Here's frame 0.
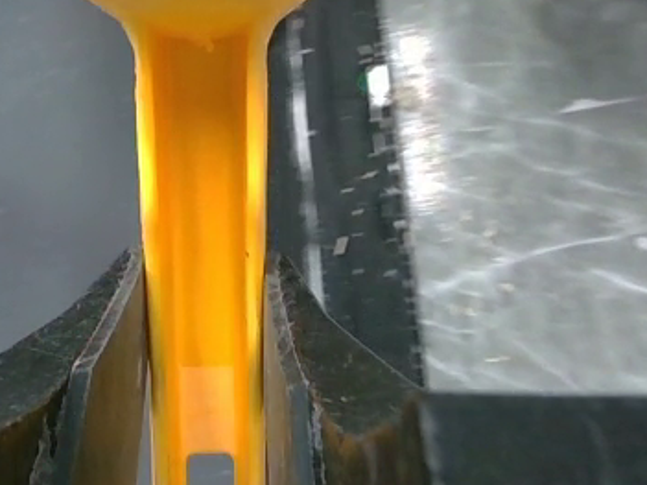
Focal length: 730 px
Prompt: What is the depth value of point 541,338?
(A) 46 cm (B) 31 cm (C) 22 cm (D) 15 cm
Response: (A)

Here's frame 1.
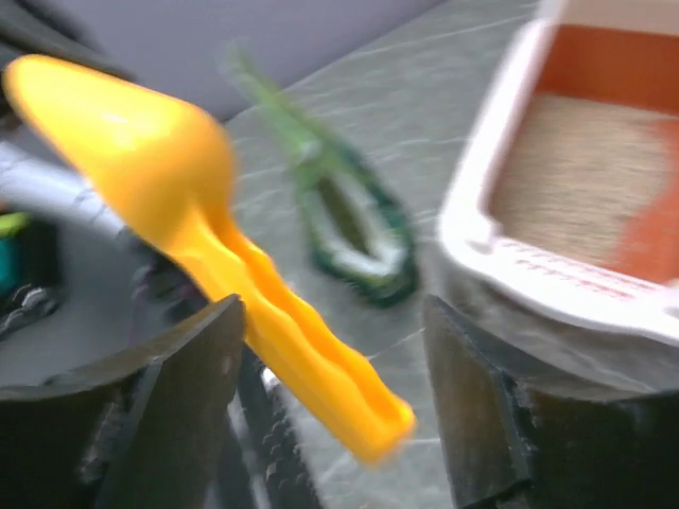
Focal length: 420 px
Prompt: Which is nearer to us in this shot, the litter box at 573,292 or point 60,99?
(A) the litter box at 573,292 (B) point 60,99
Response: (B)

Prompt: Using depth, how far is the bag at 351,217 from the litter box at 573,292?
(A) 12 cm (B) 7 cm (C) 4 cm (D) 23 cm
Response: (D)

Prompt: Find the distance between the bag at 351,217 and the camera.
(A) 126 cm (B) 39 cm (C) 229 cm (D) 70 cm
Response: (B)

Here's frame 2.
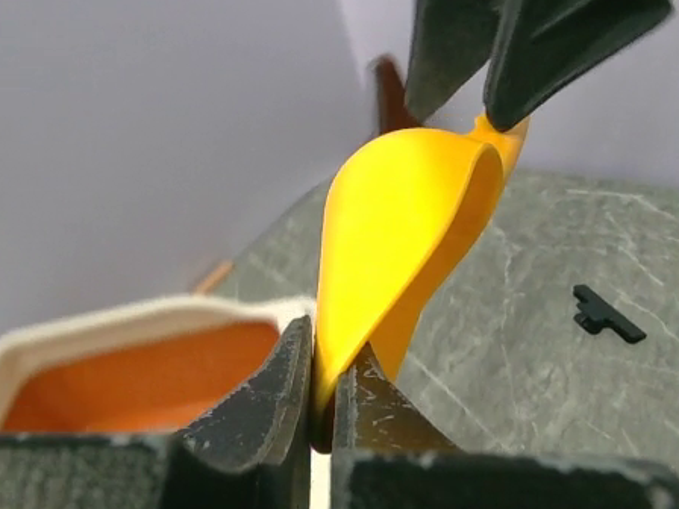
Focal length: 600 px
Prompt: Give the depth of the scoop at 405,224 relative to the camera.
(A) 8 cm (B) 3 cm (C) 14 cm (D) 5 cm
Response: (C)

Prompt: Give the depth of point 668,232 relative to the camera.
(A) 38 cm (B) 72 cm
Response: (B)

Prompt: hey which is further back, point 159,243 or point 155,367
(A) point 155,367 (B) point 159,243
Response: (B)

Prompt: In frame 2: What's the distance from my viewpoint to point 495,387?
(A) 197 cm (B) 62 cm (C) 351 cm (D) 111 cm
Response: (B)

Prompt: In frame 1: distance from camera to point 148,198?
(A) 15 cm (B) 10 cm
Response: (A)

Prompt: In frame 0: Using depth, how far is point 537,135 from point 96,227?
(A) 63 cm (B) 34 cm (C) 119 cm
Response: (B)

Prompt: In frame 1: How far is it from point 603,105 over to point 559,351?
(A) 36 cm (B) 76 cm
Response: (A)

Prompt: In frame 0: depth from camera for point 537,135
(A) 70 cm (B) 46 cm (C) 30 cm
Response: (B)

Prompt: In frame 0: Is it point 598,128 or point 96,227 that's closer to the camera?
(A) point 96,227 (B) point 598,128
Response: (B)

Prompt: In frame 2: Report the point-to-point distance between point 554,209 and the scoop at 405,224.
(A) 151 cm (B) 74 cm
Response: (B)

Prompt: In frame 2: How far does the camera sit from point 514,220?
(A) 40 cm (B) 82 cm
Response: (B)

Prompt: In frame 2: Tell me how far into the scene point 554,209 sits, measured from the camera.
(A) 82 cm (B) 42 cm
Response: (A)

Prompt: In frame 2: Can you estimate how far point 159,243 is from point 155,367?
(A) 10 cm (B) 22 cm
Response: (B)

